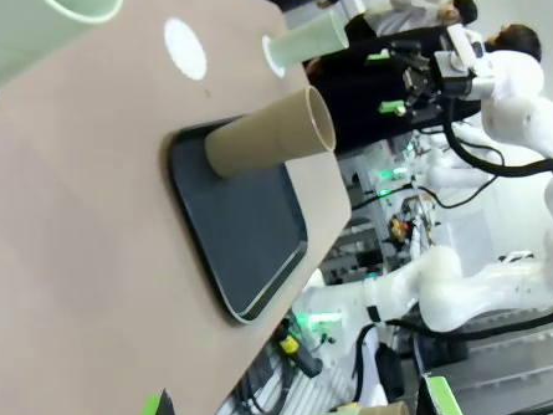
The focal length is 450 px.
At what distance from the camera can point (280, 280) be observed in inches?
26.84

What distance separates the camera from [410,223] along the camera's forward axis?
2.738 m

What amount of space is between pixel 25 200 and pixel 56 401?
16.1cm

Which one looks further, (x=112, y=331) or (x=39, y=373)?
(x=112, y=331)

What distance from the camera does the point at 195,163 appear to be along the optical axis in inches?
22.52

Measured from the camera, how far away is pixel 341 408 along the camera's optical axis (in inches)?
44.22

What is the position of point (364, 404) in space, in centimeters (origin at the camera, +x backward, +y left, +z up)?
(-118.3, -25.2, -55.5)

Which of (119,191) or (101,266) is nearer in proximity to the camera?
(101,266)

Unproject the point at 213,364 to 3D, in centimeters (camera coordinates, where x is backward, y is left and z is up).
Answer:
(-49.0, 7.2, -17.8)

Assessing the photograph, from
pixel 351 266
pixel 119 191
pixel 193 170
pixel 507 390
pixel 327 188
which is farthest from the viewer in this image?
pixel 507 390

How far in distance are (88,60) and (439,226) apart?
8.014 ft

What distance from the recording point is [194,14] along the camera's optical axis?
0.680 meters

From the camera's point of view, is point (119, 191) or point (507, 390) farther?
point (507, 390)

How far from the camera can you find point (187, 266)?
0.501 meters

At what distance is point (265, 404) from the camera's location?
83.1 centimetres

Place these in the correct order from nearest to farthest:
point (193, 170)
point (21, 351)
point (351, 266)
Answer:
1. point (21, 351)
2. point (193, 170)
3. point (351, 266)

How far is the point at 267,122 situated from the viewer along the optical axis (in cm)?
54.9

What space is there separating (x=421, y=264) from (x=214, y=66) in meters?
0.635

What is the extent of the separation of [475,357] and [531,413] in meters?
3.691

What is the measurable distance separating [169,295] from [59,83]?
0.242 meters

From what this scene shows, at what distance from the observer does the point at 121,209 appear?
1.406ft

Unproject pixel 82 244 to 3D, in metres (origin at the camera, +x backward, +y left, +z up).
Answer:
(-0.371, 0.170, -0.031)
